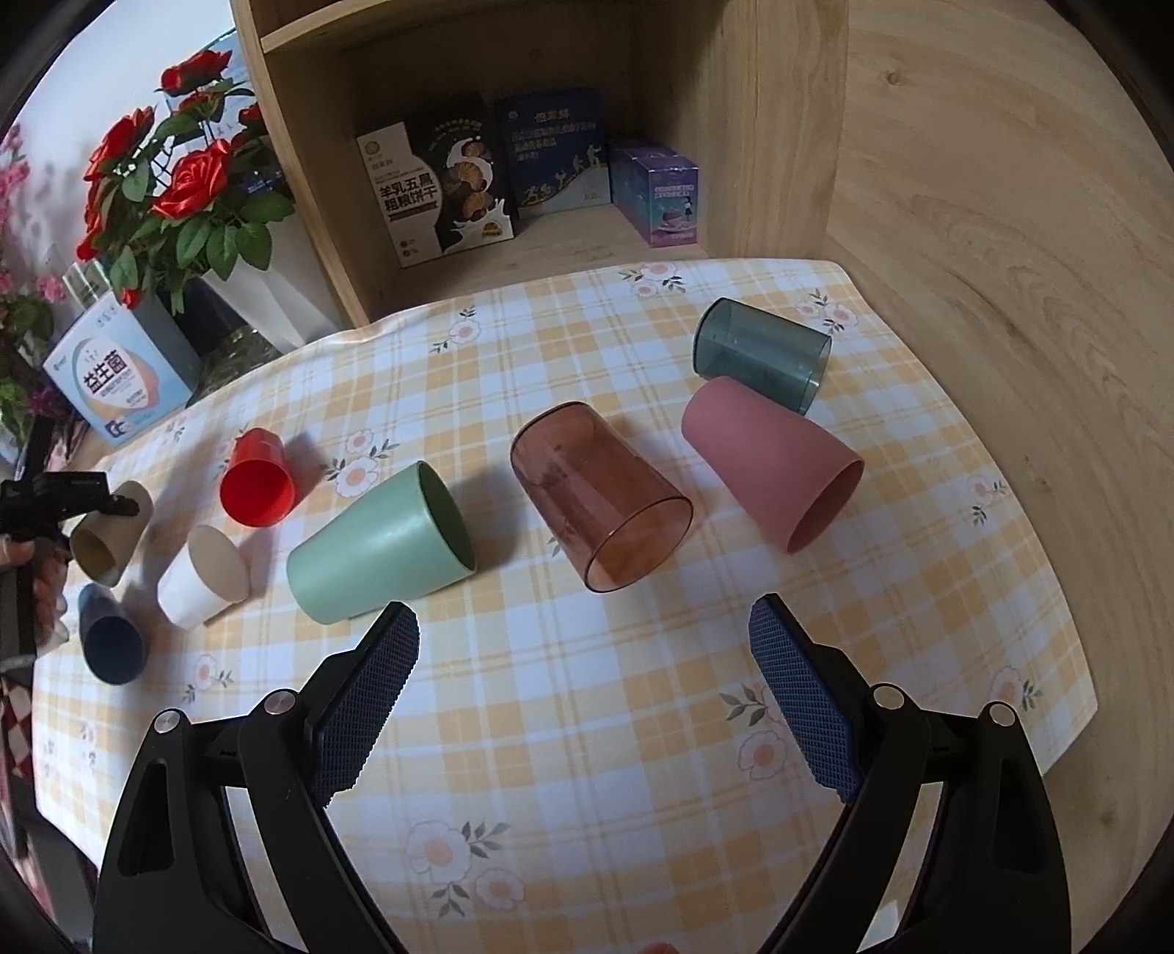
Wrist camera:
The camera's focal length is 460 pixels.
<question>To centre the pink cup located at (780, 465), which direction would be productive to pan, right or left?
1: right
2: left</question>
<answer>1</answer>
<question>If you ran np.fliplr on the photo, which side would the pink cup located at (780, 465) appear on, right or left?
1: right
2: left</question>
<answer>2</answer>
